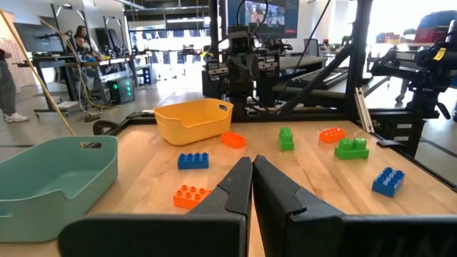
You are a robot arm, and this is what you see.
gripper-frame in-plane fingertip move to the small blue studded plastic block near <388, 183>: right: 25cm; down: 15cm
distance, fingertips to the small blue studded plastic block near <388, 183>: 37cm
